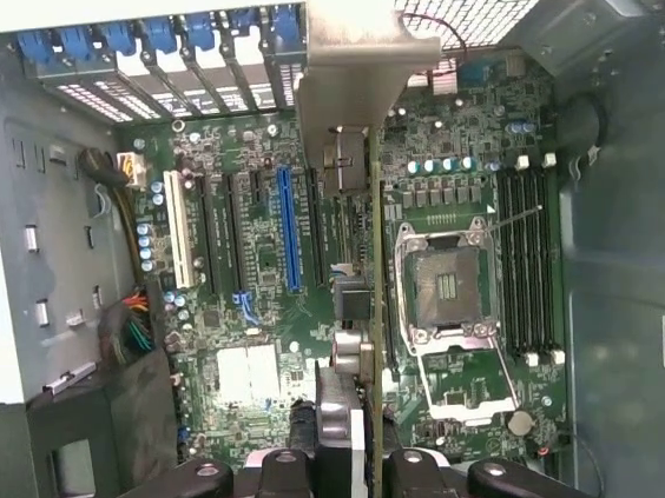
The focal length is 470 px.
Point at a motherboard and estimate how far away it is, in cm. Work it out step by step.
Pixel: (245, 240)
Edge pixels: (165, 306), (558, 247)
Size in pixels = sqrt((558 - 165)**2 + (306 - 247)**2) = 397 px
True size ~ 30.3 cm
Depth = focal length * true size / size in pixels = 470 * 30.3 / 397 = 35.9 cm
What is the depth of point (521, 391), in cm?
36.5
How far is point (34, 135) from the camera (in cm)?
24.3
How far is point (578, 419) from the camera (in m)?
0.357
